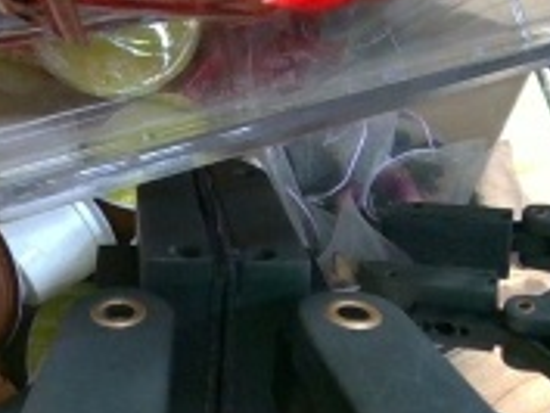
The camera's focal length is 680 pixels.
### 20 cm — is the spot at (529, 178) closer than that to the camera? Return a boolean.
False

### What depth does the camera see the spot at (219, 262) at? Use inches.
3.5

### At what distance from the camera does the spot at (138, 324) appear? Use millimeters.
75

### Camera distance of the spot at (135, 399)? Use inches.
2.4

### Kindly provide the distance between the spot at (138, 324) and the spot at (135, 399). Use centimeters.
1.4

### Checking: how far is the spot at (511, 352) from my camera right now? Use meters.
0.194

